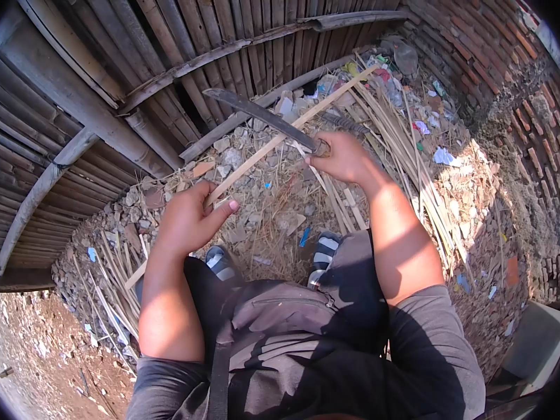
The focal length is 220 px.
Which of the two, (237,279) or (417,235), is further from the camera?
(237,279)

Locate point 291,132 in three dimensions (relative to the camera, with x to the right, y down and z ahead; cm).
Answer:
(2.0, -13.1, 34.7)

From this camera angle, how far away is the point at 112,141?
406 mm

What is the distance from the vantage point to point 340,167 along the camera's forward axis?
349 millimetres

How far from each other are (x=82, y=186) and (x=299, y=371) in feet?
2.77

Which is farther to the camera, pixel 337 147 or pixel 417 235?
pixel 337 147

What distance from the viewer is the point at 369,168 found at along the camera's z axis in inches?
12.85

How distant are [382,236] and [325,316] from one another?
0.562ft

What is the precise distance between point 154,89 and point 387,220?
23.77 inches

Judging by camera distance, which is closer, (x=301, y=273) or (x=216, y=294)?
(x=216, y=294)

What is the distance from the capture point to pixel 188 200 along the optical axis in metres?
0.29

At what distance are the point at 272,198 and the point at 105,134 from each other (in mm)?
568

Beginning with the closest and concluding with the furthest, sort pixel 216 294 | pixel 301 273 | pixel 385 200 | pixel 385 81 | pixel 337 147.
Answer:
pixel 385 200 < pixel 337 147 < pixel 216 294 < pixel 301 273 < pixel 385 81

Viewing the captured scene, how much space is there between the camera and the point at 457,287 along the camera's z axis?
2.461 feet

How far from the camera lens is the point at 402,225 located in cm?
29.6

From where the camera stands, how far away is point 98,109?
0.32m

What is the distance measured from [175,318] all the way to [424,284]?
14.90 inches

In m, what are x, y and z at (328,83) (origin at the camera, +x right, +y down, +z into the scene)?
(0.227, -0.572, 0.838)

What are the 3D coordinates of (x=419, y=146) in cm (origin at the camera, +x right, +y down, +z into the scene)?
(63.4, -28.3, 79.5)

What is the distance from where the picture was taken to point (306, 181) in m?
0.78

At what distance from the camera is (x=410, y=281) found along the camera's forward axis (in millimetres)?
275

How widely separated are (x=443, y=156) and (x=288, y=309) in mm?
1019

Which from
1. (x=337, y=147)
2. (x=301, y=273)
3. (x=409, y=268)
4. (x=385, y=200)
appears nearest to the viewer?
(x=409, y=268)
